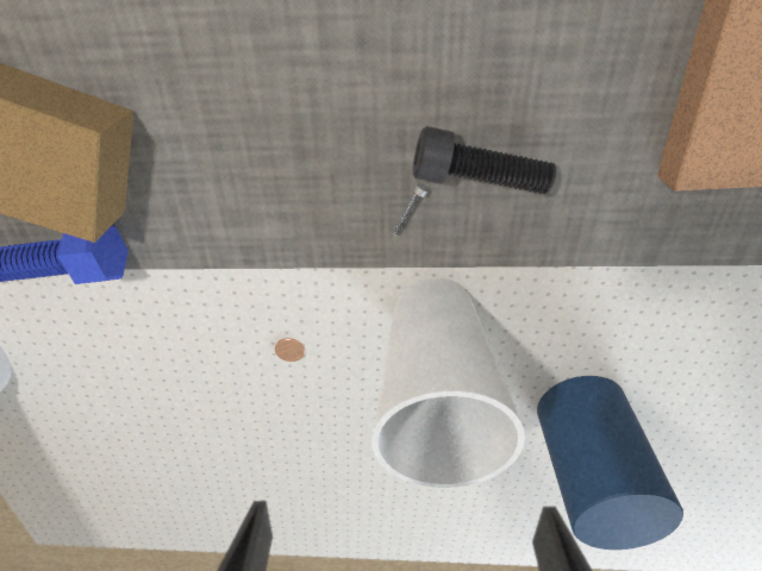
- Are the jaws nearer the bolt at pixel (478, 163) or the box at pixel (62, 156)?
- The bolt
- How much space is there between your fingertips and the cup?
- 102 millimetres
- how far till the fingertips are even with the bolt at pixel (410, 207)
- 168 millimetres
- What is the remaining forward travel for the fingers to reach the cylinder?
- 111 millimetres
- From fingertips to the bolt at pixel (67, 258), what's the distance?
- 221 millimetres
